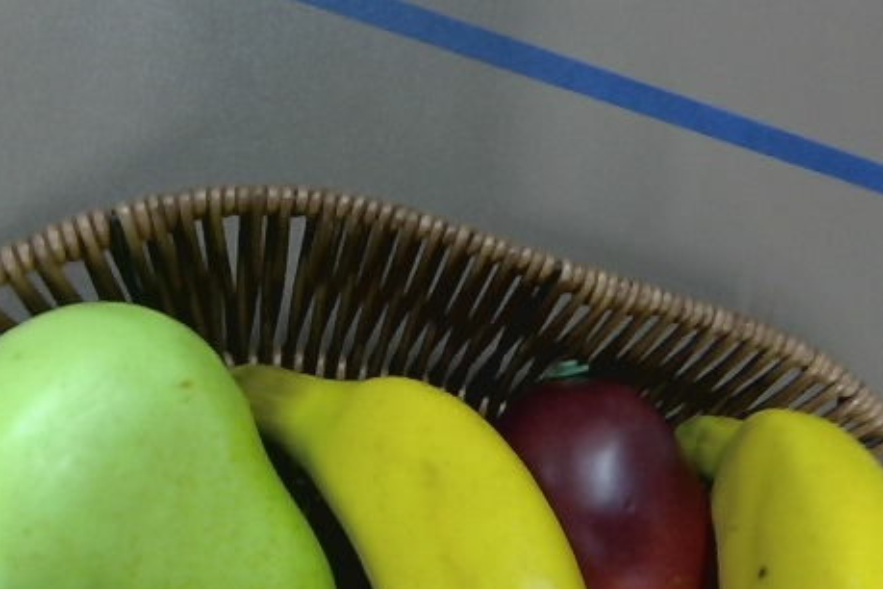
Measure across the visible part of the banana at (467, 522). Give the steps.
Actual size ≈ 3.5 cm
Endpoints: (365, 571), (538, 489)
Size in the image = sqrt((538 - 365)^2 + (571 - 489)^2) = 191 px
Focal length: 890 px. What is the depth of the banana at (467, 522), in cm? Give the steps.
Distance from the camera = focal length * actual size / size in the image = 890 * 3.5 / 191 = 16.3 cm
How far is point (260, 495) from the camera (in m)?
0.17
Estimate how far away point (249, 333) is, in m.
0.22
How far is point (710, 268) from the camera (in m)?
0.30
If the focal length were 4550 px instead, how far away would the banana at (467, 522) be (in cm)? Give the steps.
Distance from the camera = focal length * actual size / size in the image = 4550 * 3.5 / 191 = 83.4 cm
